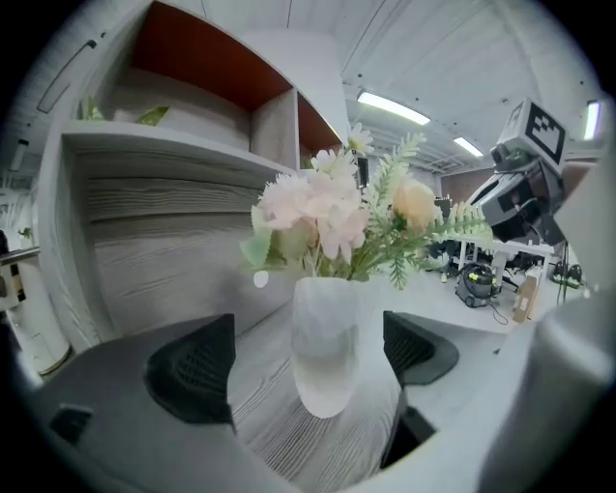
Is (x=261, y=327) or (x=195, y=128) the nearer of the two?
(x=195, y=128)

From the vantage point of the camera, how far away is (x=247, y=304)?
32.9 cm

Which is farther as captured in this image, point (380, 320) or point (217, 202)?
point (380, 320)

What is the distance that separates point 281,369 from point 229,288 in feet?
0.636

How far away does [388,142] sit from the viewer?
2732 millimetres

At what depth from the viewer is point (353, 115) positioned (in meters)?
1.925

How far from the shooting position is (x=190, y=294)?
0.218 metres

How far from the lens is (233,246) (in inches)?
11.73

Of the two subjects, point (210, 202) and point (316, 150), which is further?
point (316, 150)

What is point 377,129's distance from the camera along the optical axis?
92.01 inches

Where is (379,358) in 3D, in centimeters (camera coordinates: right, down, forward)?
(13.4, 21.1, 21.9)

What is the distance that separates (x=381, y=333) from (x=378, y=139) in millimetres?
3812

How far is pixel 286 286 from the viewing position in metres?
0.456

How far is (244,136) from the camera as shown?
285mm

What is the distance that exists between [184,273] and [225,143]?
274 mm

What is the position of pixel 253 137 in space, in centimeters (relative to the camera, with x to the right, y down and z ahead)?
(-13.1, -26.2, 29.2)

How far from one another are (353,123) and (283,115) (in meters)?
2.898
